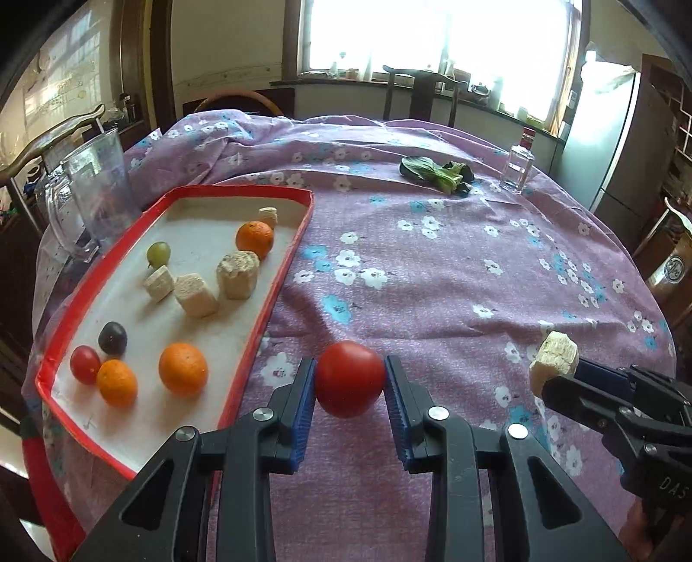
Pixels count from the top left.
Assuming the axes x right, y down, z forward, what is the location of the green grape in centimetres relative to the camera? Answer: (-19.0, -4.5, 21.5)
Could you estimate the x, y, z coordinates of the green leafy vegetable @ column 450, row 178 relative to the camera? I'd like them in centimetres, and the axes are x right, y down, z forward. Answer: (15.6, -18.3, 36.8)
